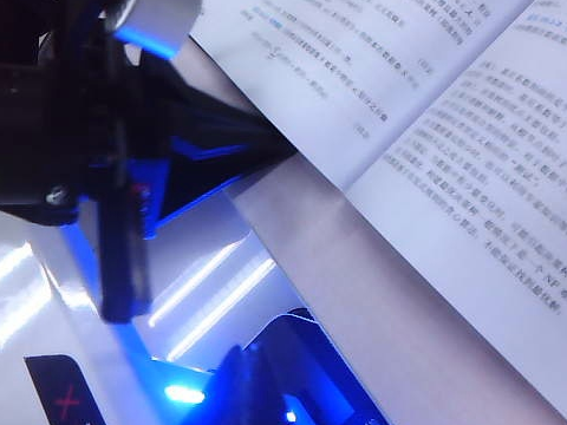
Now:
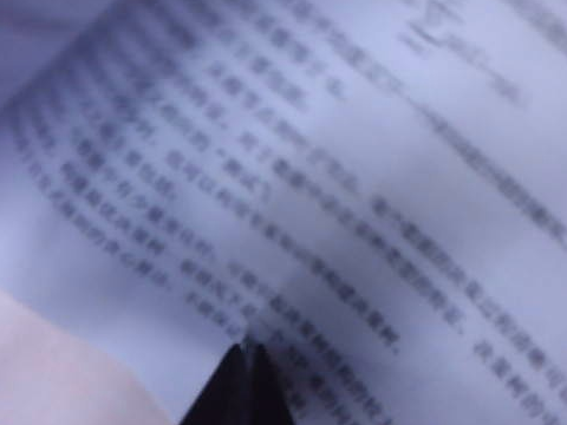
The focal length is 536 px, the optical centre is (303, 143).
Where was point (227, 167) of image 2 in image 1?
[525, 156]
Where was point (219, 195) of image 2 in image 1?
[520, 169]
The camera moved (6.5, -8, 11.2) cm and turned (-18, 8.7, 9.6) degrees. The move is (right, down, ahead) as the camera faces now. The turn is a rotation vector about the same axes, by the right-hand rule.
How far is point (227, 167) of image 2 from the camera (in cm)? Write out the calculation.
Match in image 1: (525, 156)
Lens distortion: small
Without the rotation = (525, 156) rotated by (18, -8.7, -9.6) degrees = (428, -44)
Shift in y = -44 - 167 = -211 px
Pixels from centre = -44 - 143 = -187 px
Depth = (focal length · move down - pixels from centre · move ahead) / shift = (536 · (-8) - (-187) · 11.2) / (-211) = (-4288 - (-2094.4)) / (-211) = -2193.6 / (-211) = 10.4 cm
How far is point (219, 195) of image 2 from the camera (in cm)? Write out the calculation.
Match in image 1: (520, 169)
Lens distortion: small
Without the rotation = (520, 169) rotated by (18, -8.7, -9.6) degrees = (424, -30)
Shift in y = -30 - 195 = -225 px
Pixels from centre = -30 - 143 = -173 px
Depth = (focal length · move down - pixels from centre · move ahead) / shift = (536 · (-8) - (-173) · 11.2) / (-225) = (-4288 - (-1937.6)) / (-225) = -2350.4 / (-225) = 10.4 cm
